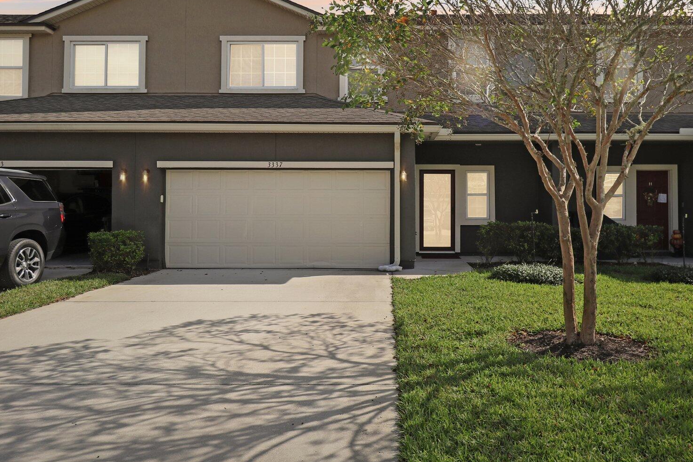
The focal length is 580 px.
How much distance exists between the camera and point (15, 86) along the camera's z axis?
1424 cm

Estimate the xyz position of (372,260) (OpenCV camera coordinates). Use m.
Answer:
(0.55, 0.62, 12.26)

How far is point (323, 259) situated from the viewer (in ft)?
40.3

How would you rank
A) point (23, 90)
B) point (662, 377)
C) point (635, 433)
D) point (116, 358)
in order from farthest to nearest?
point (23, 90) > point (116, 358) > point (662, 377) > point (635, 433)

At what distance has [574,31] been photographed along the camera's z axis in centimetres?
528

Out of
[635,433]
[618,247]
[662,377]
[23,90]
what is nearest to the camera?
[635,433]

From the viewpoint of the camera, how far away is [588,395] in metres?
4.45

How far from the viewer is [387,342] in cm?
630

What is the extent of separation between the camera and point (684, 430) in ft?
12.5

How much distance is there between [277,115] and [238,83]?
2.43 meters

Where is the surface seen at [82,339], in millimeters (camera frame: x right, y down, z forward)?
(-2871, 1174, 6511)

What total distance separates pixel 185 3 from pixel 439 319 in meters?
10.7

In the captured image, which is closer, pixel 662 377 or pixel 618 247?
pixel 662 377

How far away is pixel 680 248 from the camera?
1406 cm

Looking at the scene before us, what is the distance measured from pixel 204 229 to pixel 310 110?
3.40 meters

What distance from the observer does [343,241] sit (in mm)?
12247

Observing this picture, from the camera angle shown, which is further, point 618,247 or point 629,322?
point 618,247

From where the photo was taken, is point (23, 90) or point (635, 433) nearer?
point (635, 433)

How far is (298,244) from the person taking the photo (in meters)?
12.3

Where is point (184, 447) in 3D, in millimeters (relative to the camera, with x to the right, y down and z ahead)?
(-1015, 1358, 3777)

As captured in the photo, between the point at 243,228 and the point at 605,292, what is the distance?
714cm

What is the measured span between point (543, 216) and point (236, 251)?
7538 mm

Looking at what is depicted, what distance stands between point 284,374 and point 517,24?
4.19 metres
